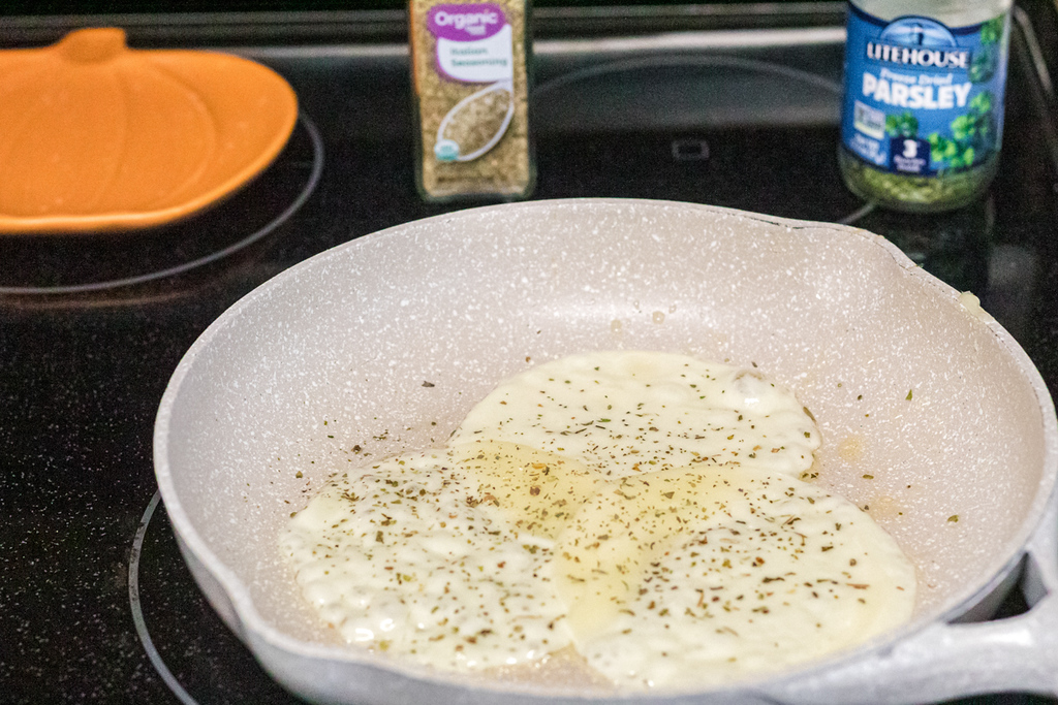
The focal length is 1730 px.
In terms of distance from the camera, does the melted cheese exceed the blue and white label at (924, 93)? Return a boolean.
=> false
Is it more than 1 meter from the camera to pixel (114, 541)? Return a boolean.
=> false
How far back from the lens is pixel (54, 509)? Answer in m.
=> 0.538 meters
Determine the distance from the blue and white label at (924, 93) to pixel (382, 143). Answer in m.
=> 0.219 meters
Report the point-to-point distance between the melted cheese at (609, 532) and pixel (114, 541). Answer in m.
=> 0.151 meters
Judging by depth only, is pixel (697, 390) nearer to the viewer than pixel (382, 143)? Return a boolean.
=> true
